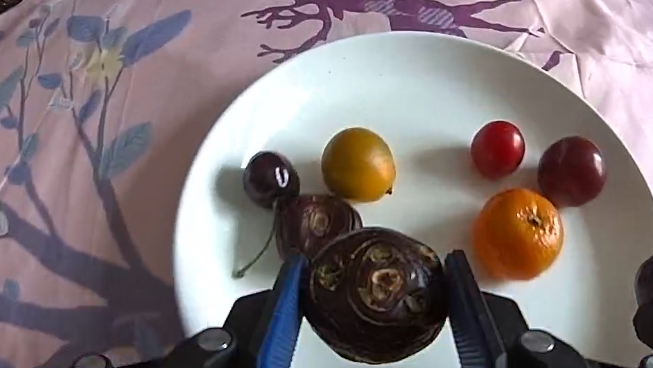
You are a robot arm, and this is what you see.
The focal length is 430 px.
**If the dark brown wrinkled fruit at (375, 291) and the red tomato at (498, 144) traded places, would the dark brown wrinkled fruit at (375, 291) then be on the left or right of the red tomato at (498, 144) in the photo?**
right

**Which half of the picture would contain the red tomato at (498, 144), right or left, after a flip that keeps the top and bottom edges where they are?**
left

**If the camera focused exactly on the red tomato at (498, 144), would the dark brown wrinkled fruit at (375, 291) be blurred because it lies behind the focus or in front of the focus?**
in front of the focus

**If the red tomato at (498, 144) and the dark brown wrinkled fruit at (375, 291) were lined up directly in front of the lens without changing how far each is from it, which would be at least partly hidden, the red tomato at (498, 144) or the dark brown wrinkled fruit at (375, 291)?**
the red tomato

